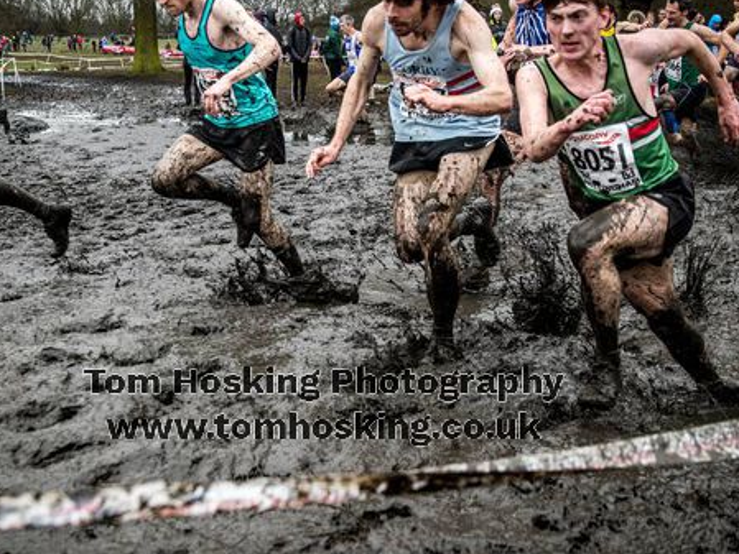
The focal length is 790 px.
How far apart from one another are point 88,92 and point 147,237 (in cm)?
1882

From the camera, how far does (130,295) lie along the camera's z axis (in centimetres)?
481

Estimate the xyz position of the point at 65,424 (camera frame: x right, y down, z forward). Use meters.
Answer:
(-1.23, 0.60, 3.12)

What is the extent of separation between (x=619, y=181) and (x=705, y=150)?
8416mm

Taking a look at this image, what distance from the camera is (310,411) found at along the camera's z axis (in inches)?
131

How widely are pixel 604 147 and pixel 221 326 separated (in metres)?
2.26

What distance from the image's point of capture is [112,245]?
5948 millimetres

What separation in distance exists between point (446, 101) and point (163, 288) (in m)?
2.61

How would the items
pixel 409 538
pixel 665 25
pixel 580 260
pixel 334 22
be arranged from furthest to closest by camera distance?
pixel 334 22 → pixel 665 25 → pixel 580 260 → pixel 409 538

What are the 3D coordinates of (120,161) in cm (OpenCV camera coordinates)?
(-321, -149, 1006)

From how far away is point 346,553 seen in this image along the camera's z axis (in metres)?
2.30

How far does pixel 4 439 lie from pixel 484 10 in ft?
82.9

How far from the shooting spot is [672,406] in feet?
10.9

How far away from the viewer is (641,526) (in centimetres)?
248

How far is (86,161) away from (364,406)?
7930 millimetres

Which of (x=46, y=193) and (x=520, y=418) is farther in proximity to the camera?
(x=46, y=193)

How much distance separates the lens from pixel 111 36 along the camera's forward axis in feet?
221

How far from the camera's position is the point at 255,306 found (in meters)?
4.69

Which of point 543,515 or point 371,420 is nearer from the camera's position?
point 543,515

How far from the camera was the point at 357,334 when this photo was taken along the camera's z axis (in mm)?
4229

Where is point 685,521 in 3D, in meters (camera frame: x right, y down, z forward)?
(0.97, 0.76, 2.50)

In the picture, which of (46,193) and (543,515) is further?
(46,193)

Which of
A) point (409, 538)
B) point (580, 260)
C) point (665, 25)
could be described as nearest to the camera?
point (409, 538)
